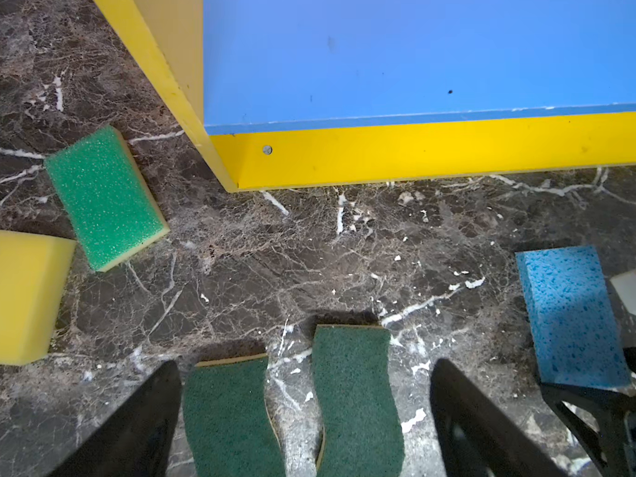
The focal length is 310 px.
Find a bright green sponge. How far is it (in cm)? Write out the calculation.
Position in the image: (105, 197)
Edges: (76, 142), (133, 254)
Size in pixels = √((133 - 76)² + (254 - 142)²) = 126 px
Physical size ≈ 11.7 cm
Distance = focal length × physical size / size in pixels = 310 × 11.7 / 126 = 28.8 cm
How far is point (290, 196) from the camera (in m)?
0.322
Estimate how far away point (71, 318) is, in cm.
28.7
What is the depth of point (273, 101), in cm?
18.6
